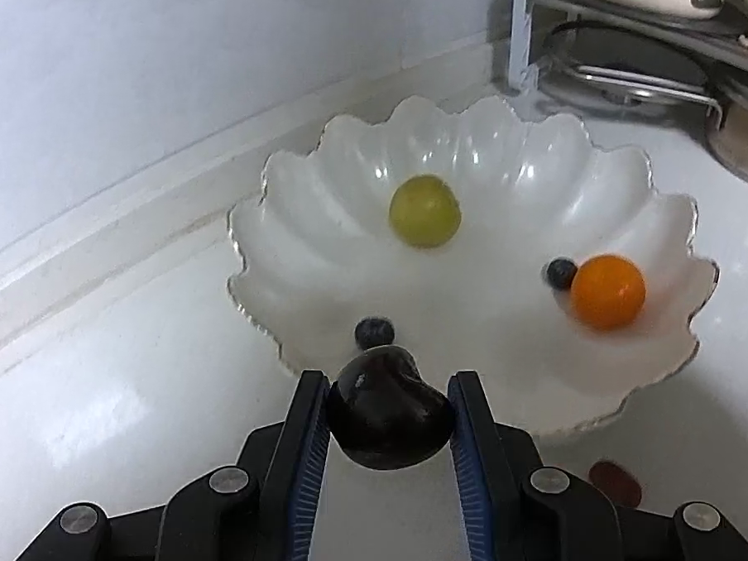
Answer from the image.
**Question:** To approach the orange fruit at x=607, y=293 from the side away from the dark purple fruit at x=386, y=416, do I come in from the left or right, in the camera view?
**Answer:** right

**Question:** Tap the orange fruit at x=607, y=293 on its side farthest from the green fruit at x=424, y=207. Does it scoot right or left as the camera sees it?
**Answer:** left

**Question:** Stretching a string straight from the camera to each, which of the dark purple fruit at x=386, y=416 or the green fruit at x=424, y=207 needs less string?
**Answer:** the dark purple fruit

**Question:** At the same range, which of the dark purple fruit at x=386, y=416 or the green fruit at x=424, y=207 would return more points to a depth camera?
**Answer:** the green fruit

**Question:** Which word should not go in the gap of 'in real life, the green fruit at x=424, y=207 is ___ than the dark purple fruit at x=386, y=416', bigger or smaller?
**Answer:** smaller

